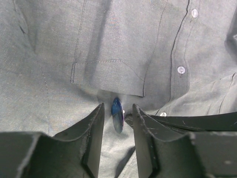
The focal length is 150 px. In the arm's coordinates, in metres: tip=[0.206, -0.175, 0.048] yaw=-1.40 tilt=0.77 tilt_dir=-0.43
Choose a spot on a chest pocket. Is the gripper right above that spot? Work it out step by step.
Chest pocket: pixel (111, 76)
Where the gripper would land: (105, 98)
Offset right in the image ~ 0.003 m
Offset up in the image ~ 0.029 m
Image right, in the arm's axes = (cos(yaw), sin(yaw)) = (cos(-1.40), sin(-1.40)) = (0.170, -0.985)
Image up, in the arm's axes = (-sin(yaw), cos(yaw)) = (0.985, 0.170)
Move = offset right * image right + offset up * image up = 0.003 * (0.170, -0.985) + 0.029 * (0.985, 0.170) = (0.029, 0.002) m
Target = tip + move = (0.206, -0.175) + (0.029, 0.002) = (0.235, -0.173) m
Distance to move = sqrt(0.029**2 + 0.002**2) = 0.029 m
Lined up (within 0.02 m)? 0.029 >= 0.02, so no
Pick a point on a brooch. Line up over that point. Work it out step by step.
Brooch: pixel (117, 114)
Where the gripper would land: (105, 98)
Offset right in the image ~ 0.007 m
Offset up in the image ~ -0.016 m
Image right, in the arm's axes = (cos(yaw), sin(yaw)) = (cos(-1.40), sin(-1.40)) = (0.170, -0.985)
Image up, in the arm's axes = (-sin(yaw), cos(yaw)) = (0.985, 0.170)
Move = offset right * image right + offset up * image up = 0.007 * (0.170, -0.985) + (-0.016) * (0.985, 0.170) = (-0.015, -0.010) m
Target = tip + move = (0.206, -0.175) + (-0.015, -0.010) = (0.191, -0.185) m
Distance to move = sqrt((-0.015)**2 + (-0.010)**2) = 0.018 m
Lined up already (within 0.02 m)? 0.018 < 0.02, so yes
